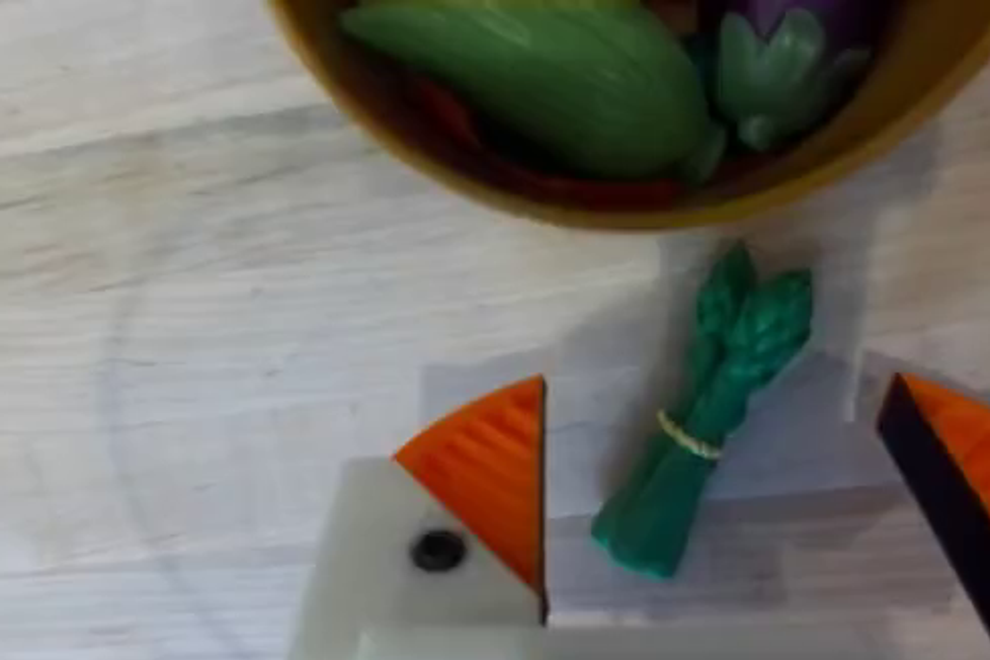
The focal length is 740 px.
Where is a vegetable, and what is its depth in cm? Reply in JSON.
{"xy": [699, 414], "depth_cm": 20.1}
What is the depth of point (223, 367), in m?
0.24
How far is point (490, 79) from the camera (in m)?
0.15
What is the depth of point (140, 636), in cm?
25.7
